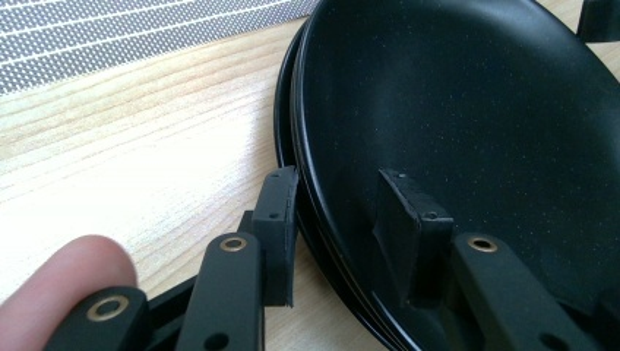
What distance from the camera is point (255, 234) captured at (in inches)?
2.90

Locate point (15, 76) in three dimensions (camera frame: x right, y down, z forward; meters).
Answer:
(-0.114, -0.038, 0.122)

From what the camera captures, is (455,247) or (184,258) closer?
(455,247)

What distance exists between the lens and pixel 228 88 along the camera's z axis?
0.152 m

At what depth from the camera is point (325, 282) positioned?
0.138m

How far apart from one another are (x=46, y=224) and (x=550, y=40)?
0.272 m

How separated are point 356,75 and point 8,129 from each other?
137 millimetres

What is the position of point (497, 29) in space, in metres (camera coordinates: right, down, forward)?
(0.114, -0.089, 0.191)

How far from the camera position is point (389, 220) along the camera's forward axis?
0.092 metres

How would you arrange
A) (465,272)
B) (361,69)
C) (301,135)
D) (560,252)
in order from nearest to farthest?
1. (465,272)
2. (301,135)
3. (361,69)
4. (560,252)

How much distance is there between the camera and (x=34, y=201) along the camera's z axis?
0.365 ft

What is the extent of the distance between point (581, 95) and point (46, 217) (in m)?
0.279

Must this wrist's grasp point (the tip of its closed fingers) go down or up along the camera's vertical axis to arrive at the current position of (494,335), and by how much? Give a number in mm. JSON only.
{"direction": "down", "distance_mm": 18}

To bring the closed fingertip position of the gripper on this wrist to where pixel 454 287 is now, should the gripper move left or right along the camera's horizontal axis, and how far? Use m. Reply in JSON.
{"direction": "right", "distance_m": 0.021}

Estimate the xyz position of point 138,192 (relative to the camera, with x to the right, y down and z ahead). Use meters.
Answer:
(-0.067, 0.006, 0.124)

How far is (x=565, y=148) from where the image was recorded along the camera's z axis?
18.9 centimetres

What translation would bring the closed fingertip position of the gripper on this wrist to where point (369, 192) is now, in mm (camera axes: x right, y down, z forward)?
(13, -1, 9)

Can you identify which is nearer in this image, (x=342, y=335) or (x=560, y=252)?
(x=342, y=335)

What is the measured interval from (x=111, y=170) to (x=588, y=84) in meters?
0.261

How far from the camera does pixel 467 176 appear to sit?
166 millimetres

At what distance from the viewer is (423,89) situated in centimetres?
16.8

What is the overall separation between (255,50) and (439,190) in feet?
0.384

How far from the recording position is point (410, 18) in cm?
17.2

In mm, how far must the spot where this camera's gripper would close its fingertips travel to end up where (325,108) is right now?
34

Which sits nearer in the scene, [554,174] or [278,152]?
[278,152]

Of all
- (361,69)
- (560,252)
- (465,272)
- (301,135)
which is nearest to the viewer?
(465,272)

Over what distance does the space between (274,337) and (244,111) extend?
0.099 metres
